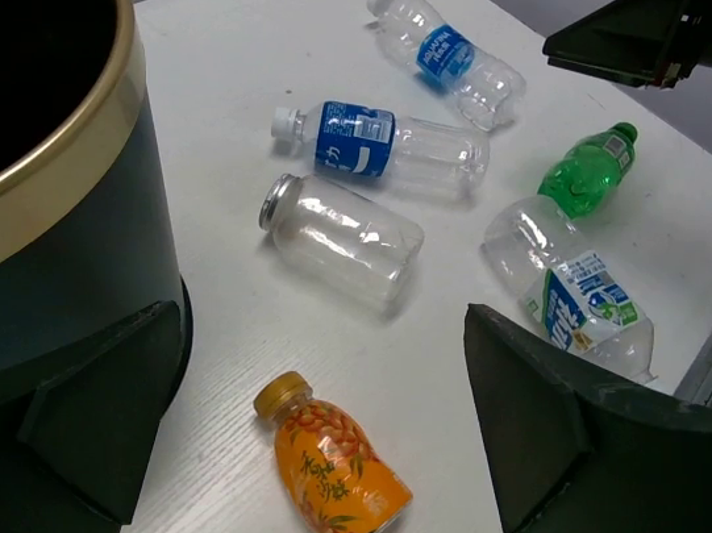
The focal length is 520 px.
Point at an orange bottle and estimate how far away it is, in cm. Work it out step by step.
Pixel: (328, 463)
Edges: (286, 489), (363, 429)
Size in the image = √((363 - 286)² + (489 - 429)²) = 98 px
Real size ≈ 6.3 cm
Distance = focal length × real size / size in the image = 520 × 6.3 / 98 = 33.4 cm
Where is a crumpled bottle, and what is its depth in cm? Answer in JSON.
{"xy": [571, 292], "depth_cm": 41.7}
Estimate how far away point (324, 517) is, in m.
0.309
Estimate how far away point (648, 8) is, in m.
0.334
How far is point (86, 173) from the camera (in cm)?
17.0
